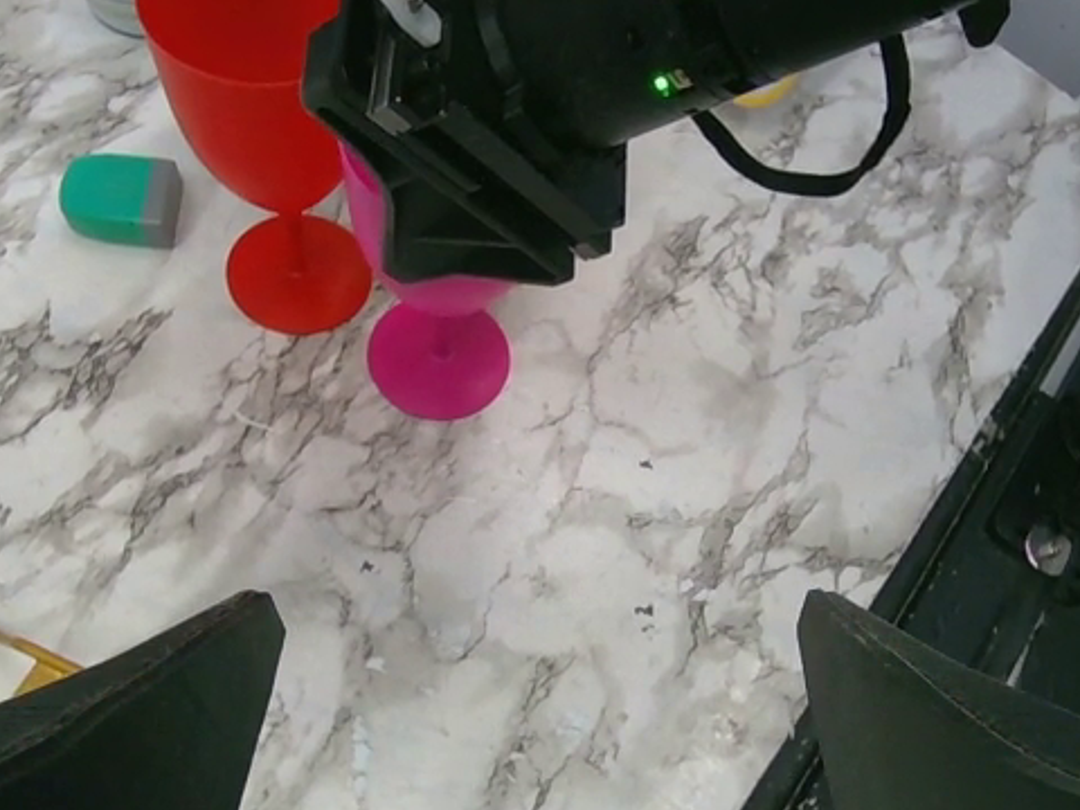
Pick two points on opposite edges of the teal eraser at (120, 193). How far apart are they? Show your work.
Real size: about 4.8 cm
Edges: (113, 244), (126, 153)
Size in the image = sqrt((126 - 113)^2 + (244 - 153)^2) = 92 px
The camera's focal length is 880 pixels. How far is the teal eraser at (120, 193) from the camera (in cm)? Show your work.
Depth = focal length * real size / size in the image = 880 * 4.8 / 92 = 45.9 cm
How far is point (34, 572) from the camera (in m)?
0.394
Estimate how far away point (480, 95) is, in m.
0.210
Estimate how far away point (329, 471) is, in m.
0.437
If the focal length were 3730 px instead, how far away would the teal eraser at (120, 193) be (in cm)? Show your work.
Depth = focal length * real size / size in the image = 3730 * 4.8 / 92 = 194.6 cm
